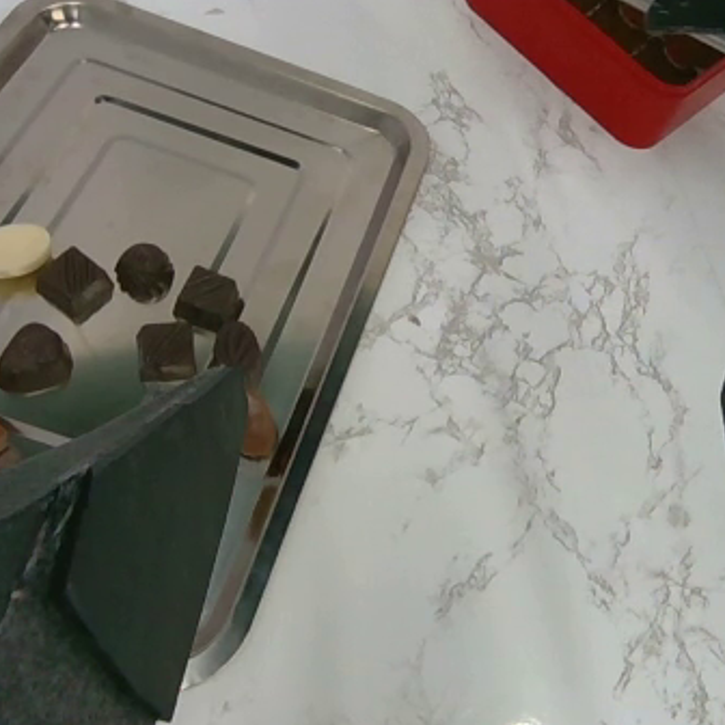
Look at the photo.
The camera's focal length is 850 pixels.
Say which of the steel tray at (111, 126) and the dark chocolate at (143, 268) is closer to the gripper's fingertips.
dark chocolate
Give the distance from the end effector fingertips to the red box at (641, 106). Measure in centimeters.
43.3
